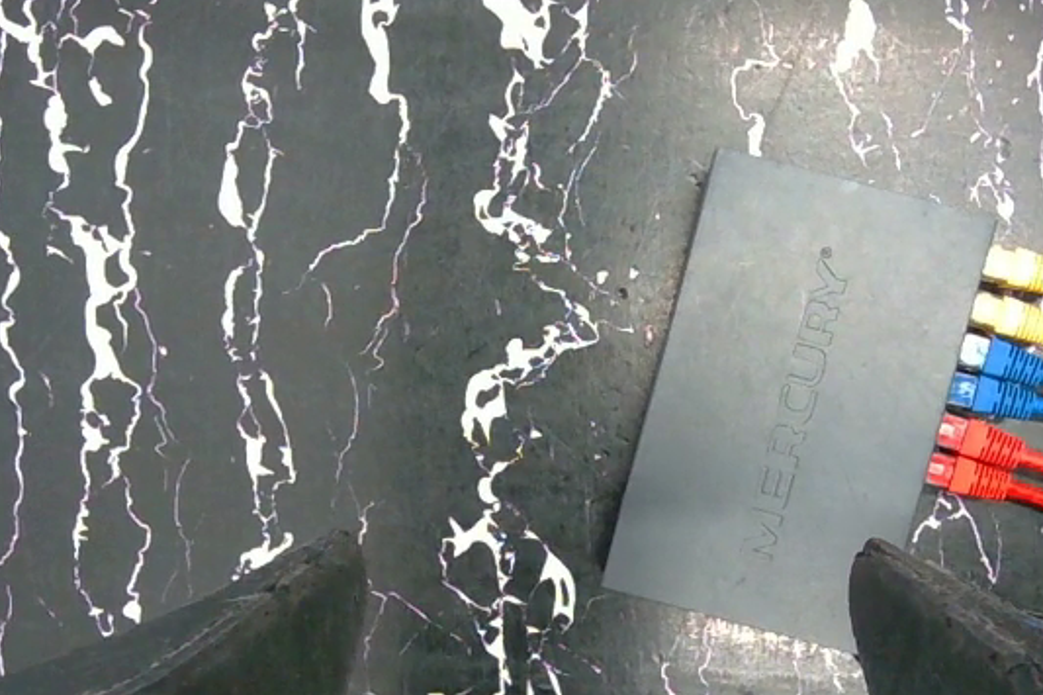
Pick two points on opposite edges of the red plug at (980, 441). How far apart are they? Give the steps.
Physical size ~ 3.0 cm
Opposite edges: (939, 426), (1018, 455)
Size in the image = sqrt((1018 - 939)**2 + (455 - 426)**2) = 84 px
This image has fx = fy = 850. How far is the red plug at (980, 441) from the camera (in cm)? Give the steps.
Distance from the camera = focal length * physical size / size in the image = 850 * 3.0 / 84 = 30.4 cm
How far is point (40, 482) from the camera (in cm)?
32.9
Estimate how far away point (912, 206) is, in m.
0.287
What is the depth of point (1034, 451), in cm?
30.1
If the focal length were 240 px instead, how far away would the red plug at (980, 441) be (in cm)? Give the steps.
Distance from the camera = focal length * physical size / size in the image = 240 * 3.0 / 84 = 8.6 cm
